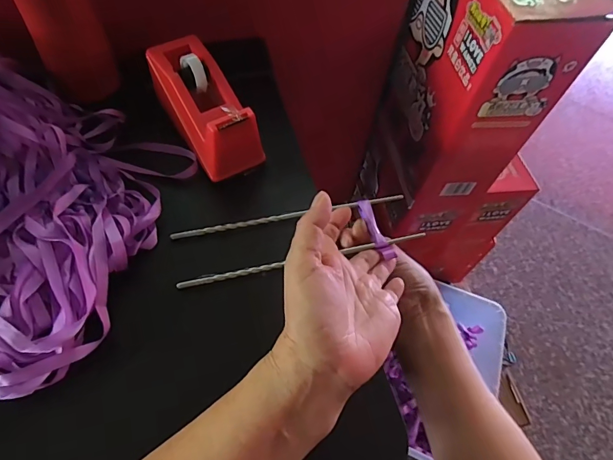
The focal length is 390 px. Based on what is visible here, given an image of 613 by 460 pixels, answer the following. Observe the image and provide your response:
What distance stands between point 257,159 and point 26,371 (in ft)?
0.85

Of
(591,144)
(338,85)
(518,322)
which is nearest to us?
(338,85)

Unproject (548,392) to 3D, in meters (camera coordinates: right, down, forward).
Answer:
(0.624, 0.423, 1.095)

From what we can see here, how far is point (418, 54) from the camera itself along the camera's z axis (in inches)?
22.10

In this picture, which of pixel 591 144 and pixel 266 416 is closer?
pixel 266 416

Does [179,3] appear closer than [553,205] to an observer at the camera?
Yes

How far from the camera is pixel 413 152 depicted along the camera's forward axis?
0.59 metres

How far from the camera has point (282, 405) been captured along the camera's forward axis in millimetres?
225

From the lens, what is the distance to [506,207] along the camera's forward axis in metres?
0.69

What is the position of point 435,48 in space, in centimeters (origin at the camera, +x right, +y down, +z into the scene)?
(16.1, -22.9, 51.6)

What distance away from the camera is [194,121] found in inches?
14.46

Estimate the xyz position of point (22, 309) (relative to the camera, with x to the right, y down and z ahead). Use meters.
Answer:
(-0.218, 0.061, 0.282)

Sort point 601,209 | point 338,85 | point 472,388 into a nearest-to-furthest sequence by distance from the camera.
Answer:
point 472,388, point 338,85, point 601,209

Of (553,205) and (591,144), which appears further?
(591,144)

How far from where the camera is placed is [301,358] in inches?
9.17

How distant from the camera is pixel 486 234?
766 mm

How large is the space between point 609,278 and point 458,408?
1.25 metres

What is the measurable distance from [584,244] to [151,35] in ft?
4.77

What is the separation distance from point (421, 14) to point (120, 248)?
0.49 m

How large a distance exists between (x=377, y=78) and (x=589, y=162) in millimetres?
1399

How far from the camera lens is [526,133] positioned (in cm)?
50.6

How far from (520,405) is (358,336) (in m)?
0.70

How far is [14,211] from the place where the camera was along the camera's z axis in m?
0.33
